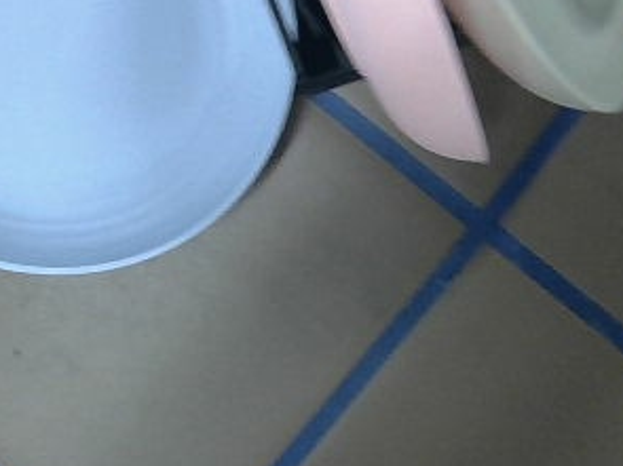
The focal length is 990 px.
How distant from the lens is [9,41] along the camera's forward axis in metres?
0.40

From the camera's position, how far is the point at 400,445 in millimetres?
468

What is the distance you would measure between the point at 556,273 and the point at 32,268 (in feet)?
0.76

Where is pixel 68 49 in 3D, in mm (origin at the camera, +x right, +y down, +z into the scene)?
(-102, -77, 407)

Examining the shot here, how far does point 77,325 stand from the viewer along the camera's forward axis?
1.485 ft

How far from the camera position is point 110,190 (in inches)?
16.23

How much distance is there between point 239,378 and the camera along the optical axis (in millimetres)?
460

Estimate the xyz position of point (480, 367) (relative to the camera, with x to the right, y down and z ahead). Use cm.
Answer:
(7.7, 6.1, 46.3)

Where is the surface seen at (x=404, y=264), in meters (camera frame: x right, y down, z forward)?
(0.042, 0.014, 0.454)

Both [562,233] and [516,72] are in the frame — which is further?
[562,233]

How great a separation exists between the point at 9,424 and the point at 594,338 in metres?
0.27

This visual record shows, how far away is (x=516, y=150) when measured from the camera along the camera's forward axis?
17.59 inches

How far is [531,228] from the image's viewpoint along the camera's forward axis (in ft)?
1.49

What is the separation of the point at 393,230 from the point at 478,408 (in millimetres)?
91

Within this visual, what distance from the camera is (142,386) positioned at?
0.46m

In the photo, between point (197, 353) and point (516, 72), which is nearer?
point (516, 72)

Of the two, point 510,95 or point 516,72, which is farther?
point 510,95

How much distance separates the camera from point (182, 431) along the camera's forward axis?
1.519 ft

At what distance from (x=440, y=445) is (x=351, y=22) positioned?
255mm

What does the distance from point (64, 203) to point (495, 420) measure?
219mm
